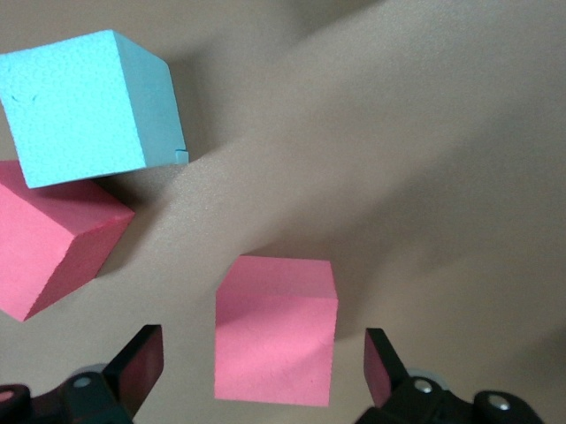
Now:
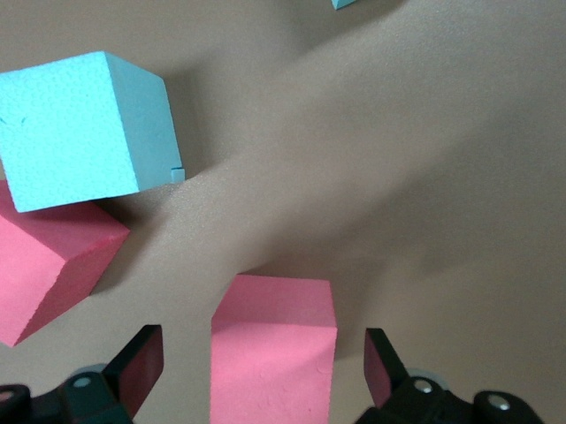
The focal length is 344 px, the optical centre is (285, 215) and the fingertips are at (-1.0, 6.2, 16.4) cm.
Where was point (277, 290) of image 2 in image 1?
[279, 269]
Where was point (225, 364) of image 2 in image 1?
[230, 336]
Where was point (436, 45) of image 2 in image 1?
[432, 29]
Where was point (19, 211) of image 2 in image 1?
[29, 187]
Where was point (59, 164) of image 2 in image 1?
[69, 141]
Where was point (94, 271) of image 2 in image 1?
[100, 252]
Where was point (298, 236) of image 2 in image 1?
[299, 217]
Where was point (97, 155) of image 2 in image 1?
[106, 132]
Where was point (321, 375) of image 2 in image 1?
[322, 346]
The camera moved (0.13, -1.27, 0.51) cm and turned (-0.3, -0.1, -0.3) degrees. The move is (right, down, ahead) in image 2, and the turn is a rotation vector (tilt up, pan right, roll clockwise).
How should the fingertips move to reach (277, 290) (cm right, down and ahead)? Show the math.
Same point in image 1: (279, 269)
Lens distortion: small
Corrected for the turn = (279, 269) rotated by (0.3, 0.1, 0.3) degrees = (279, 267)
Parallax in y = 267 - 290 = -23 px
Pixels from centre = 267 - 215 = 52 px
Depth = (focal length · move down - pixels from centre · move ahead) / parallax = (344 · (-1.27) - 52 · 0.51) / (-23) = (-436.88 - 26.52) / (-23) = -463.4 / (-23) = 20.1 cm
Right of the camera = (x - centre x) · depth / focal length = (277 - 285) · 20.1 / 344 = -0.5 cm
Down from the camera = (y - centre y) · depth / focal length = (290 - 215) · 20.1 / 344 = 4.4 cm
From the fingertips = (right, down, depth) - fingertips = (-0.5, 4.4, 20.1) - (-1.0, 6.2, 16.4) = (0.5, -1.8, 3.7) cm
If I closed now, would that point be between the fingertips? no
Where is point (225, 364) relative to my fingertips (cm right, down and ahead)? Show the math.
Same point in image 1: (230, 336)
Lens distortion: small
Corrected for the turn = (230, 336) rotated by (0.3, 0.1, 0.3) degrees = (230, 334)
Parallax in y = 334 - 364 = -30 px
Pixels from centre = 334 - 215 = 119 px
Depth = (focal length · move down - pixels from centre · move ahead) / parallax = (344 · (-1.27) - 119 · 0.51) / (-30) = (-436.88 - 60.69) / (-30) = -497.57 / (-30) = 16.6 cm
Right of the camera = (x - centre x) · depth / focal length = (225 - 285) · 16.6 / 344 = -2.9 cm
Down from the camera = (y - centre y) · depth / focal length = (364 - 215) · 16.6 / 344 = 7.2 cm
From the fingertips = (right, down, depth) - fingertips = (-2.9, 7.2, 16.6) - (-1.0, 6.2, 16.4) = (-1.9, 1.0, 0.2) cm
If I closed now, would that point be between the fingertips? yes
